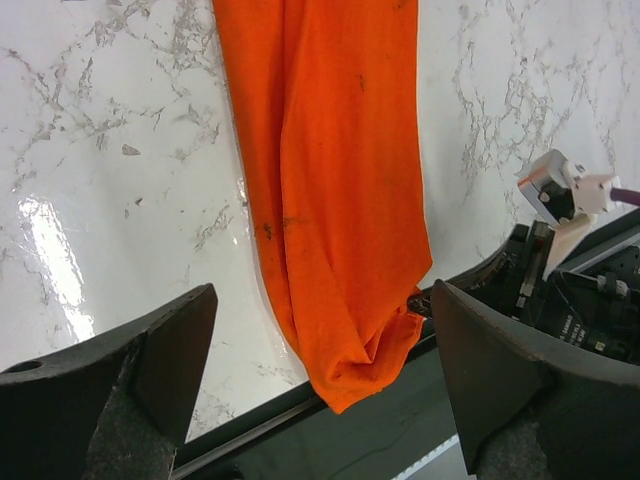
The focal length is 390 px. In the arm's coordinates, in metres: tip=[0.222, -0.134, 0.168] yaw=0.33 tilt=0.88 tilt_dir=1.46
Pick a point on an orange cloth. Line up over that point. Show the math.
Orange cloth: pixel (321, 70)
Spot straight below the gripper: (225, 247)
Error right in the image ≈ 0.071 m
Error up in the image ≈ 0.130 m
Image right, in the arm's axes = (cos(yaw), sin(yaw)) = (cos(0.33), sin(0.33)) = (0.946, 0.324)
Image up, in the arm's axes = (-sin(yaw), cos(yaw)) = (-0.324, 0.946)
Move = error right × image right + error up × image up = 0.071 × (0.946, 0.324) + 0.130 × (-0.324, 0.946) = (0.025, 0.146) m
Goal = tip + move = (0.222, -0.134) + (0.025, 0.146) = (0.247, 0.012) m
Length of the move = √(0.025² + 0.146²) = 0.148 m
Lined up to begin with (within 0.02 m)? 0.148 ≥ 0.02, so no
